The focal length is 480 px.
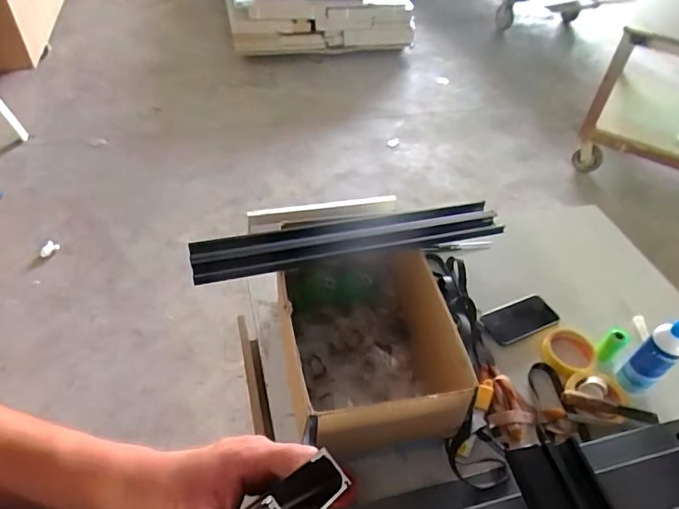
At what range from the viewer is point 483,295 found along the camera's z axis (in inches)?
40.78

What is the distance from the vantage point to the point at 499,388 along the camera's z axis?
824 mm

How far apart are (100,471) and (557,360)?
783 mm

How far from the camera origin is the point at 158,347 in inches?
66.56

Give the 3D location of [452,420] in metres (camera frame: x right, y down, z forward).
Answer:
(0.152, 0.225, 0.651)

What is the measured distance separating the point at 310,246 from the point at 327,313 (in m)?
0.155

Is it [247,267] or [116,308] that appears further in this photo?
[116,308]

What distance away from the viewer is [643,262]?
1016 mm

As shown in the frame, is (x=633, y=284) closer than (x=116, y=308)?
Yes

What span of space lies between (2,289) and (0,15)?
1.269 m

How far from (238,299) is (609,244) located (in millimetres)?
1183

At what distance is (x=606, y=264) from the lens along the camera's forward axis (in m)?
1.046

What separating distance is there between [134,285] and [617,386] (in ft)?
5.330

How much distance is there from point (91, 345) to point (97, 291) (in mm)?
221

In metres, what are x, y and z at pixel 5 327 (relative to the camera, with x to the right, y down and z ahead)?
(-1.211, 0.266, 1.743)

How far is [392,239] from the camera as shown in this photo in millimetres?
823

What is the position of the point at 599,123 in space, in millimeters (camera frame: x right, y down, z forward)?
(1233, -624, 2285)

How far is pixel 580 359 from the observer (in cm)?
88.5

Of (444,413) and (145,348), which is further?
(145,348)

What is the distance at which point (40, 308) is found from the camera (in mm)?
1792

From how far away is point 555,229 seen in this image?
1109 millimetres

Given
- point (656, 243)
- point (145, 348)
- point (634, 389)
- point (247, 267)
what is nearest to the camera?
point (247, 267)

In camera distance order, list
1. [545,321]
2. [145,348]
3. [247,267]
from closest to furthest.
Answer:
1. [247,267]
2. [545,321]
3. [145,348]
